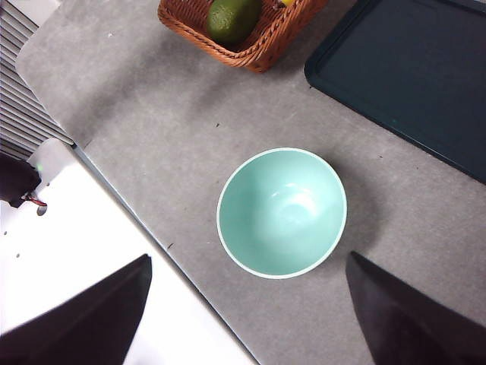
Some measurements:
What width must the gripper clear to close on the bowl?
Maybe 117 mm.
